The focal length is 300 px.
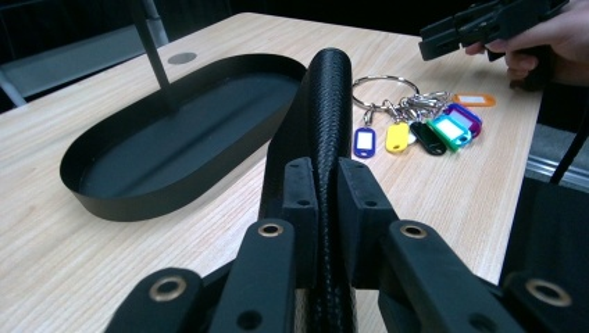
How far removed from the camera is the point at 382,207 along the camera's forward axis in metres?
0.076

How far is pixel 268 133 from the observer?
1.066 feet

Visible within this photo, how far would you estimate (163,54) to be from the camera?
21.37 inches

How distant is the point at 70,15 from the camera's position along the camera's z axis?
1537 mm

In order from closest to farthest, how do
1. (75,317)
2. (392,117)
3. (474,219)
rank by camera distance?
1. (75,317)
2. (474,219)
3. (392,117)

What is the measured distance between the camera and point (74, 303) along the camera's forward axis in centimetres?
20.9

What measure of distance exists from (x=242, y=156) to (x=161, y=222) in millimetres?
96

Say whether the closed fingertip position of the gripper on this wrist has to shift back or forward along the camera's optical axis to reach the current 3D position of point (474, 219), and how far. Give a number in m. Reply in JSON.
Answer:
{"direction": "forward", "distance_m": 0.123}

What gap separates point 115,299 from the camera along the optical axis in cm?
20.9

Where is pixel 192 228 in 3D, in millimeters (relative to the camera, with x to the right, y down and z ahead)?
(-85, 51, 250)

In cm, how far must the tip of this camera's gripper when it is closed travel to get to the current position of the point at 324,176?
0.4

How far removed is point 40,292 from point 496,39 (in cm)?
46.5

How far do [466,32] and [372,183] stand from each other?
311 millimetres

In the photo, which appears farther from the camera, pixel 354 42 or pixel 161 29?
pixel 161 29

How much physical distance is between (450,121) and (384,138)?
7.0 cm

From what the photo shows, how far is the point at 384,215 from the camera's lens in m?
0.076

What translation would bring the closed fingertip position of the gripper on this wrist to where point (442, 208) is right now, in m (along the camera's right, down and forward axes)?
(0.112, 0.027, 0.134)

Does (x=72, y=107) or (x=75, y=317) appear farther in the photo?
(x=72, y=107)

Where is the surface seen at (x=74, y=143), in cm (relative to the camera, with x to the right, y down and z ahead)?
(-22.0, -2.3, 29.8)

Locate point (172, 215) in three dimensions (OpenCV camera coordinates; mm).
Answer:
(-106, 43, 261)

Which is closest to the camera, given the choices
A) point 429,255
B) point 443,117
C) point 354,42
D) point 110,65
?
point 429,255

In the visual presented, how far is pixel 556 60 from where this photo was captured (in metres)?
0.329

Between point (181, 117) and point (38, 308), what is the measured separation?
23.7 centimetres

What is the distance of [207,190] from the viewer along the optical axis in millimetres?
280

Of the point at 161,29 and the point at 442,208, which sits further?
the point at 161,29

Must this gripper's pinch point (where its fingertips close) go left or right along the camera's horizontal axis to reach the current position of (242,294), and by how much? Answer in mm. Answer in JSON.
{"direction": "left", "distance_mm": 19}

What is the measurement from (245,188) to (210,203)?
34mm
